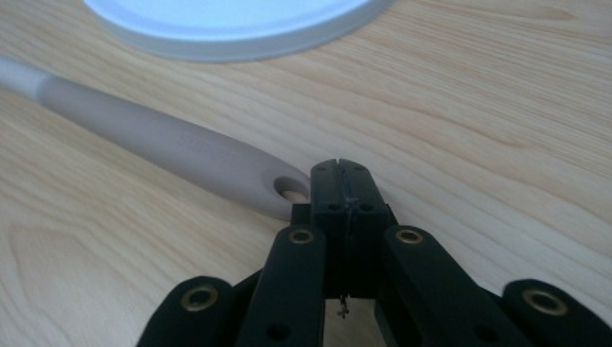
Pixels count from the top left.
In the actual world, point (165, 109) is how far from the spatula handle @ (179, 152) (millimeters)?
Approximately 58 millimetres
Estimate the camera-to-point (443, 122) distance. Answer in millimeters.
Approximately 131 millimetres
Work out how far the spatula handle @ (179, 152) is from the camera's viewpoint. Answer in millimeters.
Approximately 94 millimetres
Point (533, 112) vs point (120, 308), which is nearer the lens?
Point (120, 308)
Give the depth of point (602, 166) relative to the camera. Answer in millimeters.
Approximately 118 millimetres
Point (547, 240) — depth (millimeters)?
Approximately 105 millimetres
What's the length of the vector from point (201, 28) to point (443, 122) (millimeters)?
Approximately 120 millimetres
